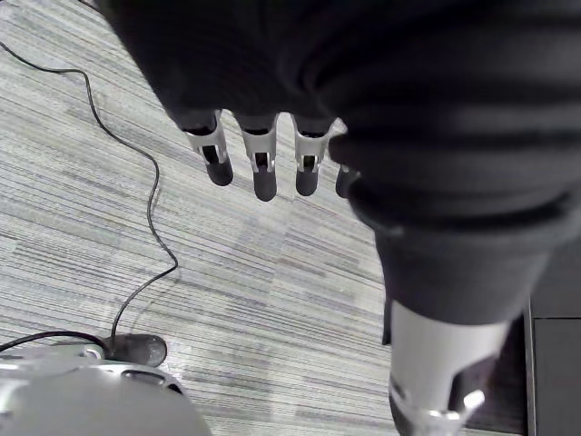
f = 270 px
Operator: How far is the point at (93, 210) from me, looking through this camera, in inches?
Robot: Depth: 21.0 in.
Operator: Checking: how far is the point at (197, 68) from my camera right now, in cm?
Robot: The camera is 7.8 cm from the point at (197, 68).
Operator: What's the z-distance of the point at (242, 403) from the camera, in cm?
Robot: 58.5 cm from the camera.
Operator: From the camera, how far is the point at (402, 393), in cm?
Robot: I'd estimate 9.4 cm.
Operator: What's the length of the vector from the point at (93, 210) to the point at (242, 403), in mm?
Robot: About 496 mm apart.
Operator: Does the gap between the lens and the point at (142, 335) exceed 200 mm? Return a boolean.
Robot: true
